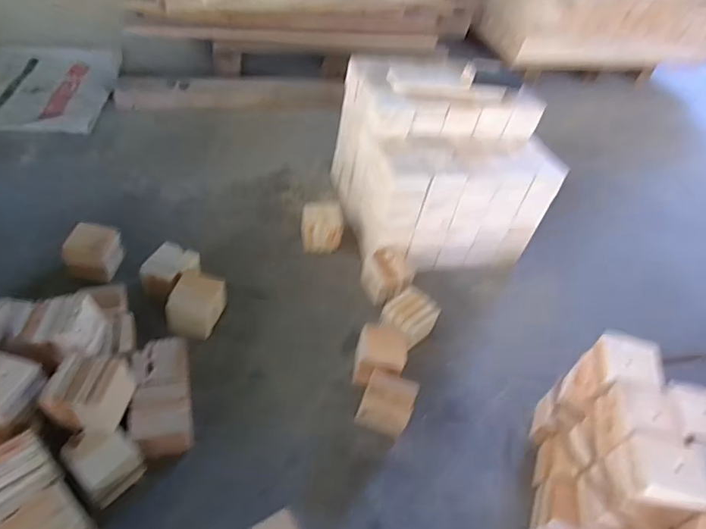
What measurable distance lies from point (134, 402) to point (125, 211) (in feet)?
2.340

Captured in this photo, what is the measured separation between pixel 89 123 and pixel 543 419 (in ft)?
5.657

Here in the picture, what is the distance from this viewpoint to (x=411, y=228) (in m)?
1.186

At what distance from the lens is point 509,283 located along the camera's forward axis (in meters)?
1.372

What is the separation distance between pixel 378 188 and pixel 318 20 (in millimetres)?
1066

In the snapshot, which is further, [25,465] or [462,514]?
[462,514]

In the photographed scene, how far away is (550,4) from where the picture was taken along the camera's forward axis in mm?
1900

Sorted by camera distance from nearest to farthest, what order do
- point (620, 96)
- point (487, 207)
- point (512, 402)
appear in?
point (512, 402) → point (487, 207) → point (620, 96)

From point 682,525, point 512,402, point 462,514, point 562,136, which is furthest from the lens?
point 562,136

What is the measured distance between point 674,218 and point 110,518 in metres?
1.965

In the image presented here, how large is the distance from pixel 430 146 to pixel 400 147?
8.6 centimetres

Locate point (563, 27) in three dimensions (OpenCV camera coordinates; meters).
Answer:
(0.876, -0.986, 1.963)

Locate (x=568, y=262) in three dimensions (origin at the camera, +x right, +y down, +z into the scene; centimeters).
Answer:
(69.3, -0.6, 152.0)

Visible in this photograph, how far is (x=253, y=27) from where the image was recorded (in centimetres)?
184.8

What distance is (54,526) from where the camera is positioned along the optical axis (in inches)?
26.65

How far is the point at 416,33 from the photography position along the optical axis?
77.41 inches

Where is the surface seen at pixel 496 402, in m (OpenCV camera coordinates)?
(0.308, 0.296, 1.011)

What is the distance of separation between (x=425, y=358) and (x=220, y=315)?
1.588 feet

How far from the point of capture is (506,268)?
1358 millimetres

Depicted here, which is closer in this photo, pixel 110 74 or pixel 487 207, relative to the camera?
pixel 487 207

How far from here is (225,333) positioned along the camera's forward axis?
106.4 centimetres

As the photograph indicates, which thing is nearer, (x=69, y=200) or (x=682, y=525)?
(x=682, y=525)

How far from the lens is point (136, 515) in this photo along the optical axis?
76.6 cm
